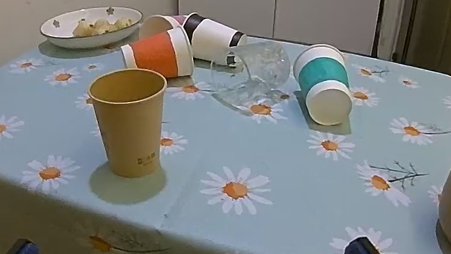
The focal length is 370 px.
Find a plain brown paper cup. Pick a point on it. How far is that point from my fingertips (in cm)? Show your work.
Where the fingertips would meet: pixel (193, 243), depth ≈ 12.9 cm
Plain brown paper cup: pixel (132, 152), depth ≈ 34.1 cm
Ahead = object depth − fingertip depth = 34.1 − 12.9 = 21.2 cm
Right of the fingertips ≈ -5.5 cm
Down from the fingertips ≈ -2.6 cm
Total distance = √(ahead² + right² + down²) = √(21.2² + (-5.5)² + (-2.6)²) = 22.1 cm
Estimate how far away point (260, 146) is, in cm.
40.4
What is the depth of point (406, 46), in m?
1.212
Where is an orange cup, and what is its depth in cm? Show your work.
Location: (165, 53)
Edges: (152, 36), (165, 76)
Apparent span = √((165 − 152)² + (76 − 36)²) = 42 px
Actual span ≈ 6.0 cm
Distance from the camera = focal length × actual span ÷ apparent span = 370 × 6.0 ÷ 42 = 52.9 cm
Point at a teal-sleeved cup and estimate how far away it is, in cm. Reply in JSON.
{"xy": [320, 64], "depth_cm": 44.0}
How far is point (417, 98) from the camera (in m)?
0.502
